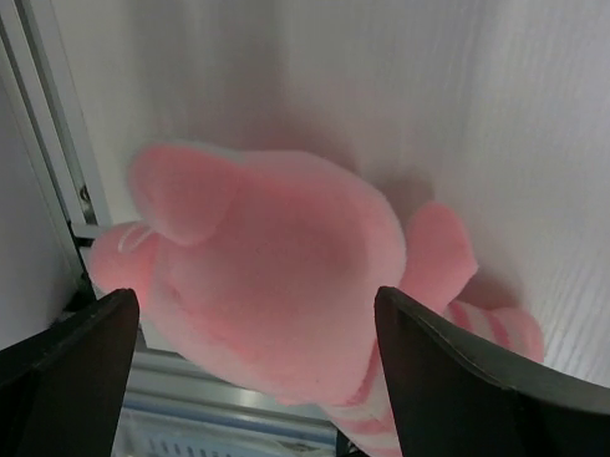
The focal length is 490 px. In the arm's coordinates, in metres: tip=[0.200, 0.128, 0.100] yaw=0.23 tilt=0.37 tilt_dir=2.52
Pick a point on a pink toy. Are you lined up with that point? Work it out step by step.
Pink toy: at (260, 255)
Where the gripper would land: (261, 283)
Gap right in the picture ~ -0.001 m
Gap up in the picture ~ 0.007 m
Picture right, in the arm's axes = (cos(yaw), sin(yaw)) = (cos(0.23), sin(0.23)) = (0.974, 0.228)
Picture up, in the arm's axes = (-sin(yaw), cos(yaw)) = (-0.228, 0.974)
Move = gap right * picture right + gap up * picture up = -0.001 * (0.974, 0.228) + 0.007 * (-0.228, 0.974) = (-0.003, 0.007) m
New position = tip + move = (0.200, 0.128) + (-0.003, 0.007) = (0.197, 0.135) m
Length of the move = sqrt((-0.003)**2 + 0.007**2) = 0.008 m
Lined up (within 0.02 m)? 0.008 < 0.02, so yes
